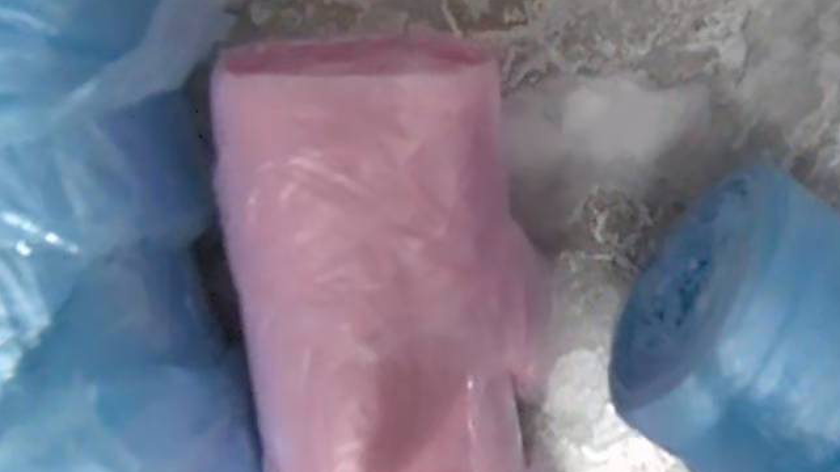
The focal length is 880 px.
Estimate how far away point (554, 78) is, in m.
0.131
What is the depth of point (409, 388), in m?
0.113
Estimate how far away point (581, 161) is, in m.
0.133
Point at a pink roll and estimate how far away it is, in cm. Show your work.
Pixel: (385, 266)
Opposite edges: (265, 449), (516, 410)
Size in pixels = √((516 - 265)² + (449 - 410)²) = 254 px
True size ≈ 3.3 cm
Distance = focal length × true size / size in pixels = 880 × 3.3 / 254 = 11.4 cm
